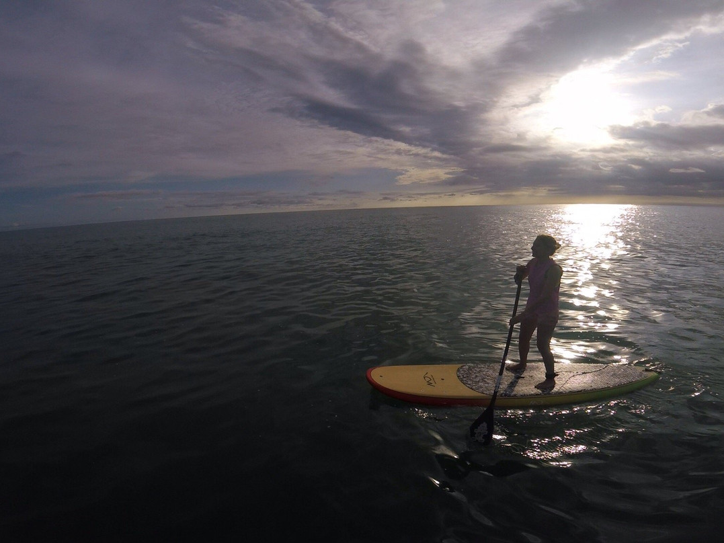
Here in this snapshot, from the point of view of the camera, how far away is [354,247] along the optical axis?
3052cm

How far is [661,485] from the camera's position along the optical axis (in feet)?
15.0

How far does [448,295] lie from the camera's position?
1385 cm

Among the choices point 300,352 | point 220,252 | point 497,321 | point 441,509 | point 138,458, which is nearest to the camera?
point 441,509

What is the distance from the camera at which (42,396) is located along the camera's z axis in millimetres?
7173

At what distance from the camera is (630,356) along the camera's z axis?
27.2 feet

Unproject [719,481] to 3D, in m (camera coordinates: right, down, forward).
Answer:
(4.60, 2.70, 4.59)

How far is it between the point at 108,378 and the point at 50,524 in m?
4.09

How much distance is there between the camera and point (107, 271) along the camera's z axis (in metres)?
22.5

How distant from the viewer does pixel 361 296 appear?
1381 cm

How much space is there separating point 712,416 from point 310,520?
263 inches

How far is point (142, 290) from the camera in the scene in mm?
16179

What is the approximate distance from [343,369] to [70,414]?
5.11 metres

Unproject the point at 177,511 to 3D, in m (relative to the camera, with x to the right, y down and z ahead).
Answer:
(-2.25, 2.94, 4.36)

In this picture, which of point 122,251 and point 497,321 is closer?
point 497,321

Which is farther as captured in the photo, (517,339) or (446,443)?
(517,339)

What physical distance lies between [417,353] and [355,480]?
14.0 ft

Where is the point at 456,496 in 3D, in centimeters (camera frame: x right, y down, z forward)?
(119, 283, 450)

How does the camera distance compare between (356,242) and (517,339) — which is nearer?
(517,339)

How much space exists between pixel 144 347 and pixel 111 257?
26.7m

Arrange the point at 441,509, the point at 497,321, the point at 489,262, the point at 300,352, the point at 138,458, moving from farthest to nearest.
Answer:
the point at 489,262
the point at 497,321
the point at 300,352
the point at 138,458
the point at 441,509

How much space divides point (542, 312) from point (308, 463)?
4.90 meters

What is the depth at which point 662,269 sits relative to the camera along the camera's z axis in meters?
18.5
